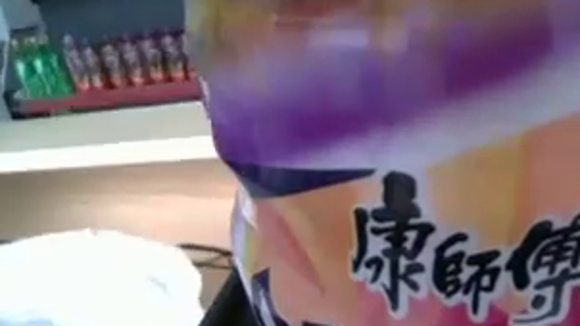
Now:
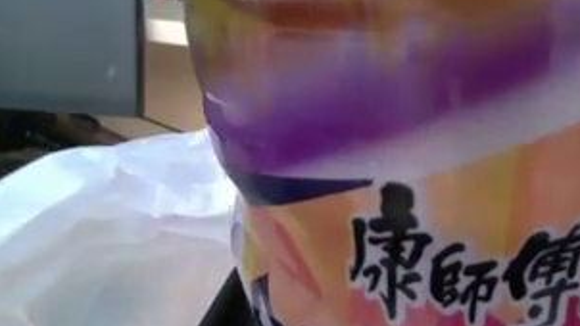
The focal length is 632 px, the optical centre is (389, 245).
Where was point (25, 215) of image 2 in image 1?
out of view
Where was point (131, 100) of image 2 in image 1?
out of view
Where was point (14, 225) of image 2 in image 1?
out of view
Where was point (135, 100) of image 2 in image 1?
out of view
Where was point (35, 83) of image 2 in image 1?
out of view
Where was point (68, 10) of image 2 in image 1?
out of view
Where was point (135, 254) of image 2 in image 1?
out of view
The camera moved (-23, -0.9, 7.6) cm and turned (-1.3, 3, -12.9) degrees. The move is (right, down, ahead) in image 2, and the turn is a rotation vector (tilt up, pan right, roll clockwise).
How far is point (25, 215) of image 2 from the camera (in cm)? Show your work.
Match in image 1: out of view, so can't triangulate
Depth ≈ 25.2 cm
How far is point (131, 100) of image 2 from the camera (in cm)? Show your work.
Match in image 1: out of view, so can't triangulate
Depth ≈ 51.6 cm
